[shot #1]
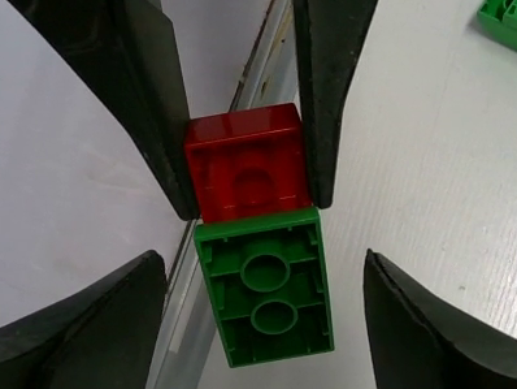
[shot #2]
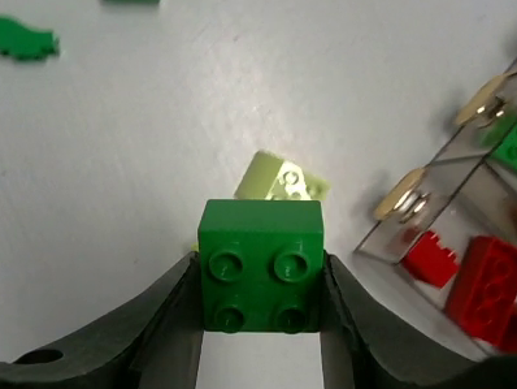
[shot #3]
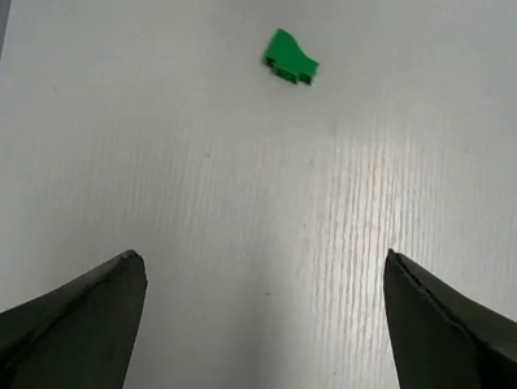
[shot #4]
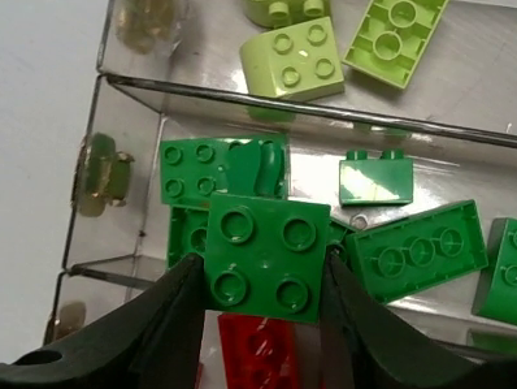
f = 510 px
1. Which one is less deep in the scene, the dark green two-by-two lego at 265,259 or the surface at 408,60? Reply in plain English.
Closer: the dark green two-by-two lego at 265,259
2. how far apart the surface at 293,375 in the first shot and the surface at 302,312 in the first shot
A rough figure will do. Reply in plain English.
About 170 mm.
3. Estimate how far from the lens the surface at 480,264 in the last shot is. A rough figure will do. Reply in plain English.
That's 224 mm.
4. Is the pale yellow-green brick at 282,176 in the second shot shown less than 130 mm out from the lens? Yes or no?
No
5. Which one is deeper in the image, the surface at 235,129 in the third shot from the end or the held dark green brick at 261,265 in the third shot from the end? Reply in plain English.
Looks like the surface at 235,129 in the third shot from the end.
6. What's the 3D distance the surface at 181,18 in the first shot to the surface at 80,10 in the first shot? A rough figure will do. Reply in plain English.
307 mm
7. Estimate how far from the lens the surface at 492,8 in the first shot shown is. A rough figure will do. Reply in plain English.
It's 296 mm away.
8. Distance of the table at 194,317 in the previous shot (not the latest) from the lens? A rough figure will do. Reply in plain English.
Looks like 296 mm.
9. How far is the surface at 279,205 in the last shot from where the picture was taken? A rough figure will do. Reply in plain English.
Around 136 mm.
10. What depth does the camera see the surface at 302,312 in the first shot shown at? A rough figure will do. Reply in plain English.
Somewhere near 149 mm.
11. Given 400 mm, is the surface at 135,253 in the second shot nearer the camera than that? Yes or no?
Yes
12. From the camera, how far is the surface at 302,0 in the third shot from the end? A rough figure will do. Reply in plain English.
Roughly 325 mm.
